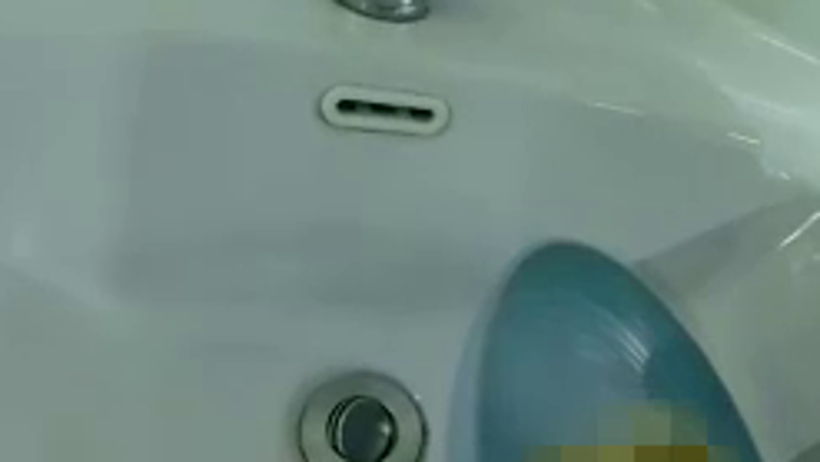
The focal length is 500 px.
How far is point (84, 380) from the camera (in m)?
0.198
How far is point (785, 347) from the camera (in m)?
0.311
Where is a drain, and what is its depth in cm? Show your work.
Pixel: (360, 427)
Edges: (300, 433), (423, 433)
Apparent span = 423 - 300 = 123 px
Physical span ≈ 6.1 cm
Depth = focal length × physical span / apparent span = 500 × 6.1 / 123 = 24.8 cm
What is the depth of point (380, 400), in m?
0.249
